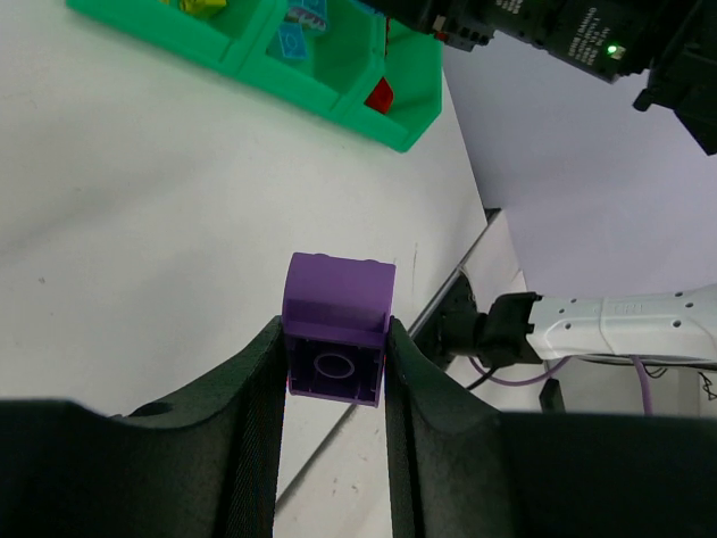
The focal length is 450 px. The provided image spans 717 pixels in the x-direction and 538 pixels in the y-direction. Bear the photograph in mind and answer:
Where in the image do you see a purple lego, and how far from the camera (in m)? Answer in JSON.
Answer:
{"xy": [336, 334], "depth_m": 0.129}

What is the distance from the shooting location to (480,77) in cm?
69.1

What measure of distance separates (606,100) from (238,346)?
59.0 cm

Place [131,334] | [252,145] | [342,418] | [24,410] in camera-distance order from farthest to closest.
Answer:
[342,418] → [252,145] → [131,334] → [24,410]

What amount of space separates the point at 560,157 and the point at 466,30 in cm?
45.0

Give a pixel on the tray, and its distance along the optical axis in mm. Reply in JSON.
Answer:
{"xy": [335, 100], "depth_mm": 431}

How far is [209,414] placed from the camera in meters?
0.070

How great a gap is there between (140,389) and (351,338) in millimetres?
263

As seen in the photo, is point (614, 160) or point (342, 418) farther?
point (614, 160)

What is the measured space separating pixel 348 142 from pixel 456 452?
48.5 cm

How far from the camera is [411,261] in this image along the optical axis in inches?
23.54

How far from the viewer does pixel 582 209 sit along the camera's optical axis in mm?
729

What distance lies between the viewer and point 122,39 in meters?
0.320

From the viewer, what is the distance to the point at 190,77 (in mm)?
360

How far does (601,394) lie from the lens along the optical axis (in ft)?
3.245

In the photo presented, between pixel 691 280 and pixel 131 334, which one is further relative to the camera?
pixel 691 280

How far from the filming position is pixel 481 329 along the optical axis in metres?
0.585

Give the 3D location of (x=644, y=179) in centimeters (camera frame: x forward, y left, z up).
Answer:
(65.0, -42.1, 13.2)

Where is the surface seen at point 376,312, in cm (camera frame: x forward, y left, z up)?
(12.6, -0.5, -1.2)
